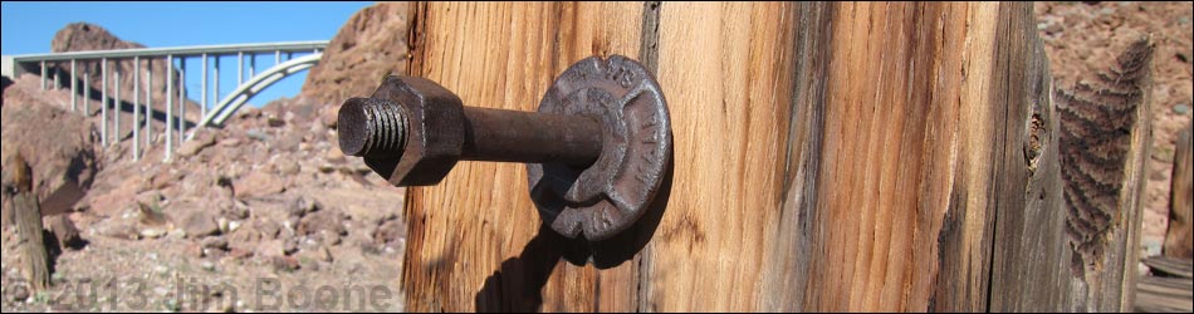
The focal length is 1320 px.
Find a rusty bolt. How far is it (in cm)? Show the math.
Position in the image: (554, 141)
Endpoints: (338, 123), (670, 151)
Size in the image = sqrt((670 - 338)**2 + (151 - 123)**2) = 333 px
Real size ~ 13.0 cm
Distance from the camera = focal length * real size / size in the image = 1320 * 13.0 / 333 = 51.5 cm
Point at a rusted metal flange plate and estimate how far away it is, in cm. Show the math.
Position in the image: (620, 152)
Endpoints: (585, 238), (627, 58)
Size in the image = sqrt((627 - 585)**2 + (238 - 58)**2) = 185 px
Real size ~ 7.4 cm
Distance from the camera = focal length * real size / size in the image = 1320 * 7.4 / 185 = 52.8 cm
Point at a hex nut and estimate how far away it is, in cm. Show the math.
Position in the image: (422, 131)
Endpoints: (421, 185), (424, 79)
Size in the image = sqrt((424 - 421)**2 + (185 - 79)**2) = 106 px
Real size ~ 3.8 cm
Distance from the camera = focal length * real size / size in the image = 1320 * 3.8 / 106 = 47.3 cm
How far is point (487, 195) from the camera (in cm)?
63.9
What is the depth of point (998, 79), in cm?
47.3
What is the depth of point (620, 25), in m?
0.578
